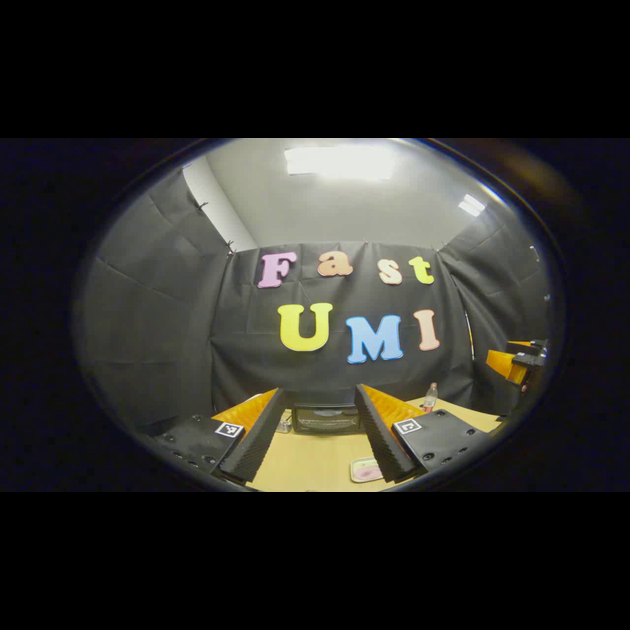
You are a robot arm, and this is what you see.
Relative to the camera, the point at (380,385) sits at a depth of 84.9 cm.
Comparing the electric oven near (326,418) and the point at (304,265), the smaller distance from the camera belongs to the electric oven near (326,418).
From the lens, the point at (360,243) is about 123.1 cm away.
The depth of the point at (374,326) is 96.8 cm.
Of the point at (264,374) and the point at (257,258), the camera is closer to the point at (264,374).
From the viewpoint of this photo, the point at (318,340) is 95.1 cm away.
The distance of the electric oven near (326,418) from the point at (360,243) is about 146.5 cm.
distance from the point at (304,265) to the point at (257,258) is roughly 45.1 cm
